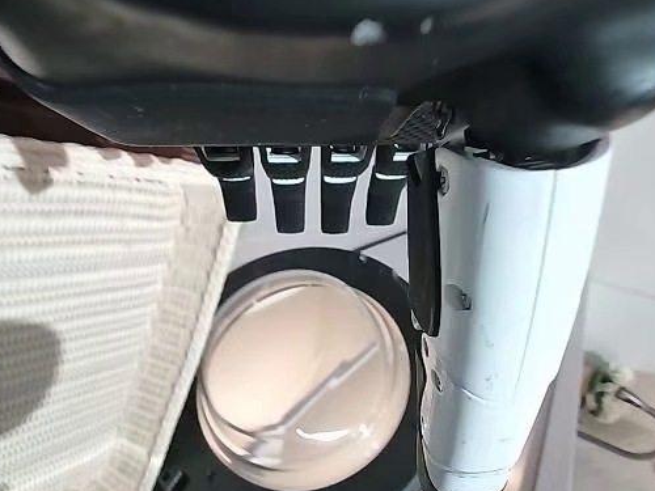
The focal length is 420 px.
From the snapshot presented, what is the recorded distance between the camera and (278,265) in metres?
0.51

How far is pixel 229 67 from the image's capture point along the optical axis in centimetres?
5.7

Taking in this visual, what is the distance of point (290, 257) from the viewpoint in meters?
0.51

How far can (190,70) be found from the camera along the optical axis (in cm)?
5.7

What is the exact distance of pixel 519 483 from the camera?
1.527 ft

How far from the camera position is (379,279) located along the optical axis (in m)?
0.51

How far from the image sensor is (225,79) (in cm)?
5.8

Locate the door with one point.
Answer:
(305, 382)

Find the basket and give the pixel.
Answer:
(16,343)

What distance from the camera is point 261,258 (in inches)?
20.43
